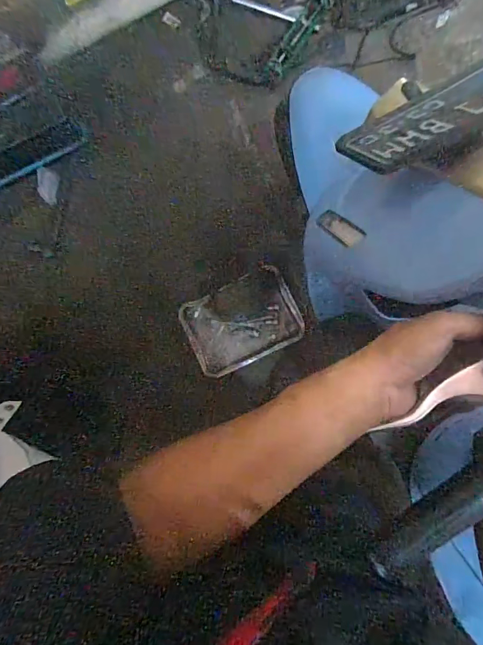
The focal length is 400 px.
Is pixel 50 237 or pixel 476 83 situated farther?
pixel 50 237

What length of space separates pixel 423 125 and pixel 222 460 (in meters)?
0.429

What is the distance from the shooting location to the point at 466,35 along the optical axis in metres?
1.166

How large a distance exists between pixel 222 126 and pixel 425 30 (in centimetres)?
64.9

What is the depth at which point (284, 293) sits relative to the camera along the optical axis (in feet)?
4.034

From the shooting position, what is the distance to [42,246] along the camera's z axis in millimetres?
1250

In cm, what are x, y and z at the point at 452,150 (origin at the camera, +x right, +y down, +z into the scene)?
(22.6, -18.4, 42.6)

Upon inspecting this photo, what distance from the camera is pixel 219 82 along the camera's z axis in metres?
1.223

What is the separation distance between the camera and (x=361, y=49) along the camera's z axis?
1.195m

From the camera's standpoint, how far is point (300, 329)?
1226 millimetres

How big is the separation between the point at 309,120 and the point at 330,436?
2.168 feet

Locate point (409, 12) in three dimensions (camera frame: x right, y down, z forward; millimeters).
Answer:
(486, -896, 1152)

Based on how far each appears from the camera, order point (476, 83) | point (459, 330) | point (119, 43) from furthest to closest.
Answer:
point (119, 43) → point (476, 83) → point (459, 330)

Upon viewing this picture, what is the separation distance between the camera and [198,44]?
48.86 inches

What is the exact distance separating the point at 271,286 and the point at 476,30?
947mm

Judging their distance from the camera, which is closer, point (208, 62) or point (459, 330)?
point (459, 330)

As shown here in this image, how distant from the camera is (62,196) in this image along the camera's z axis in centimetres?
123.4

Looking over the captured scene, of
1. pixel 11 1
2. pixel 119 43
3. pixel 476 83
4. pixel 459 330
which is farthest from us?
pixel 119 43

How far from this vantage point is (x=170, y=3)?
1.164 meters

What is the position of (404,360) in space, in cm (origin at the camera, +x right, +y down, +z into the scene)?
(12.0, 2.8, 29.4)

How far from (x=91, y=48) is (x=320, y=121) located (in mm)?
861

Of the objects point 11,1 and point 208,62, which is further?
point 208,62

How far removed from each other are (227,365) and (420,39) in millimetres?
1124
